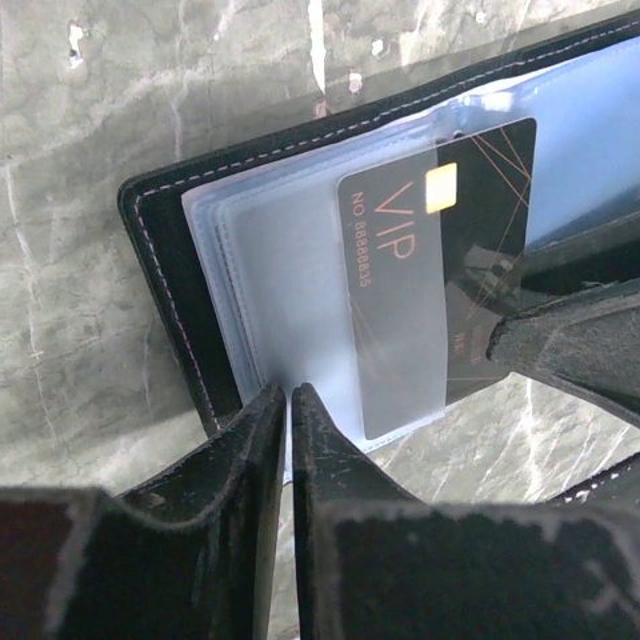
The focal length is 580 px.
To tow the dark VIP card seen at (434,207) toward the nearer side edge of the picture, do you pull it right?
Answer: Yes
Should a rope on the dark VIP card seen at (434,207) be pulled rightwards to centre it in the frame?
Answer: No
